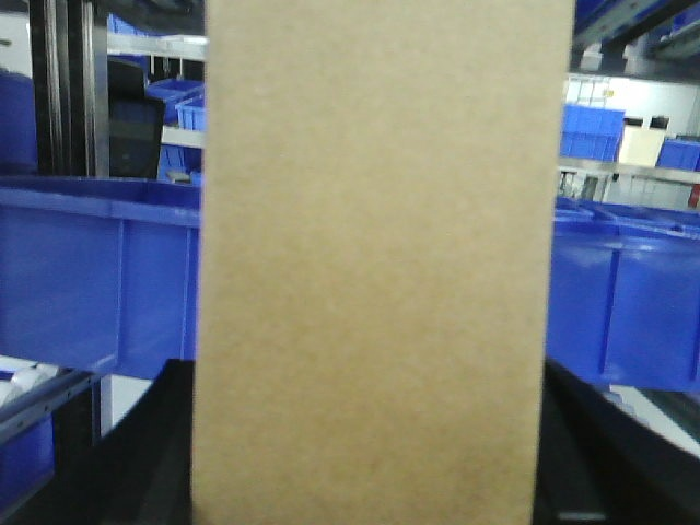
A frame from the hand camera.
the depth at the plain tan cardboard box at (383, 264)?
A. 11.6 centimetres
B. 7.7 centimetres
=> B.
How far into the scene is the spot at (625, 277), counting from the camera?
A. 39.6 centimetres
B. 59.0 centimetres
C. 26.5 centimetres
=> B.
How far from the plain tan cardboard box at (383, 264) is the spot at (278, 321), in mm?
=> 17 millimetres
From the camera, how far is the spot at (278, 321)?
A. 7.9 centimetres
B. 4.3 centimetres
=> A.
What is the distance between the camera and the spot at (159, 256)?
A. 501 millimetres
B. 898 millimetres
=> A.
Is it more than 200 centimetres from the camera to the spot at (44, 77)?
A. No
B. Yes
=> A.
